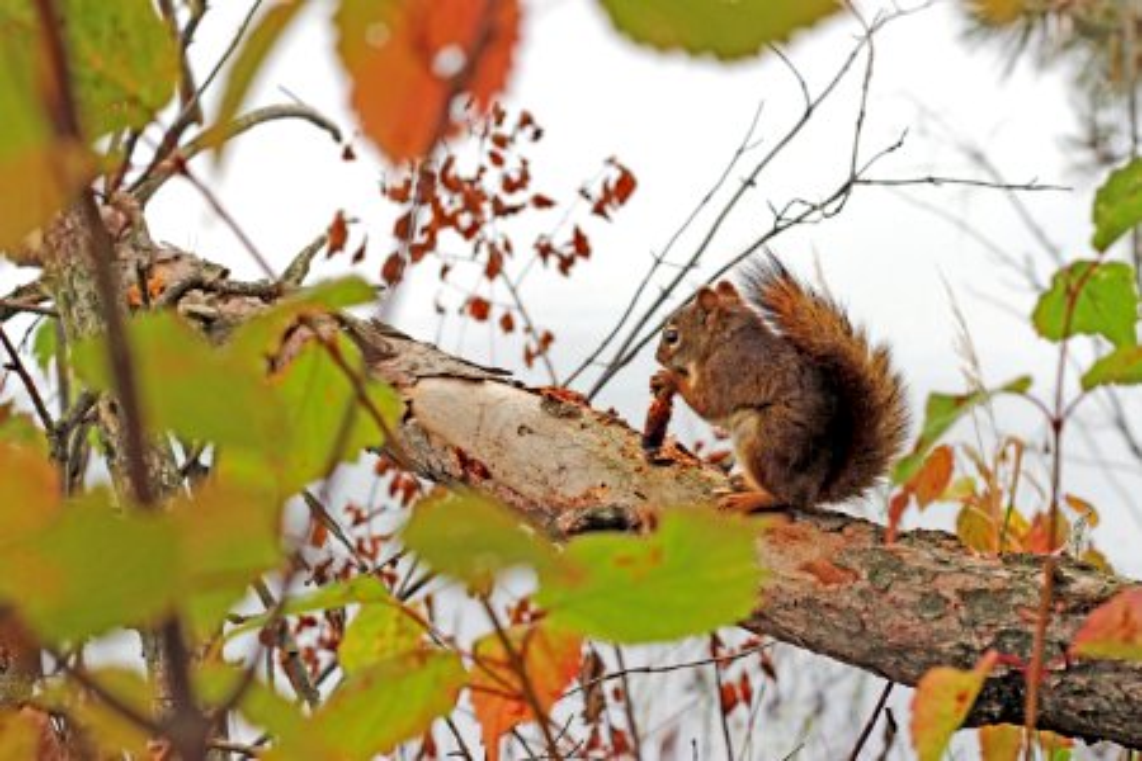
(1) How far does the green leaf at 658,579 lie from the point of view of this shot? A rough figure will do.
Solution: 73 cm
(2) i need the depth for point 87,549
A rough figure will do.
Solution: 67 cm
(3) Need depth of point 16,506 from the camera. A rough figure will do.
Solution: 68 cm
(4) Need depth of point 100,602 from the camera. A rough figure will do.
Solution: 67 cm
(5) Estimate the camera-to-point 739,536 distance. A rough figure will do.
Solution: 73 cm
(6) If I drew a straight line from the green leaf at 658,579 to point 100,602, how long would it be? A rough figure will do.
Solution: 16 cm
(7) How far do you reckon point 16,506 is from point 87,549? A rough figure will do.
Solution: 3 cm
